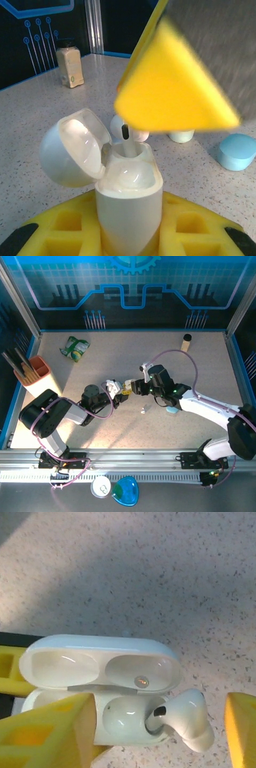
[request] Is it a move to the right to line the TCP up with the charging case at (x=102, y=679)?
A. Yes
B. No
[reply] B
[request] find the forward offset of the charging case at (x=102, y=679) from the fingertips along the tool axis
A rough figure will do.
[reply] 14 mm.
